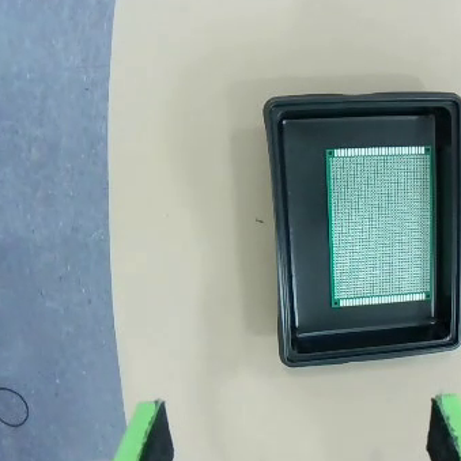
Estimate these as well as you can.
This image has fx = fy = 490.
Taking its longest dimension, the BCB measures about 119 millimetres.
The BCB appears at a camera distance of 360 millimetres.
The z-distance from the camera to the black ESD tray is 358 millimetres.
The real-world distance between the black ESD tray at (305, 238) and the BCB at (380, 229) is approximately 56 millimetres.
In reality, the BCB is 79 millimetres wide.
